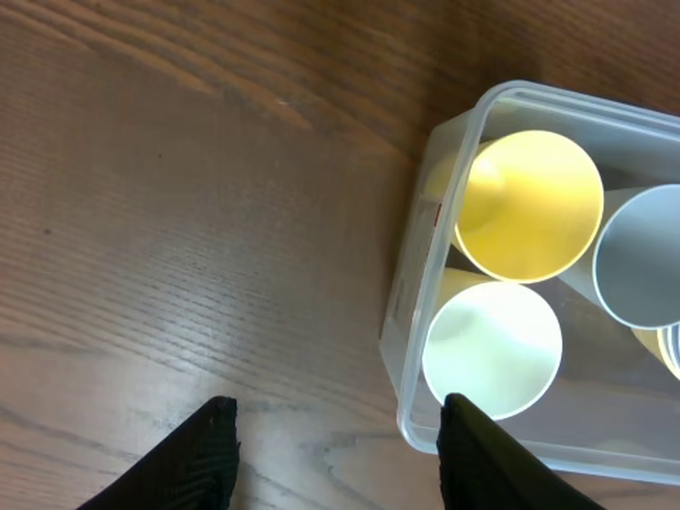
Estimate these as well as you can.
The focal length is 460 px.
[request] Up or down, going by the wrist camera, to point the end effector at the container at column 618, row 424?
[reply] down
[request] need to line the fingers up with the yellow cup at column 533, row 203, which way, left or right?
[reply] right
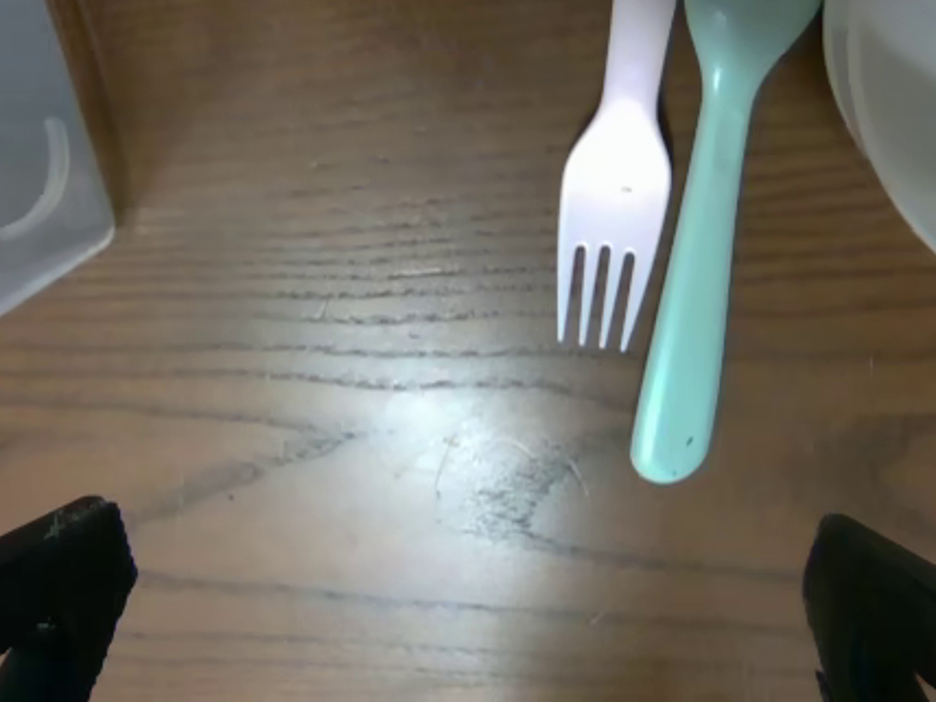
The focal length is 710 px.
[request] Up or down, going by the wrist camera, to point the end effector at the white fork?
[reply] up
[request] need to line the fingers up with the white fork, which way, left or right?
[reply] right
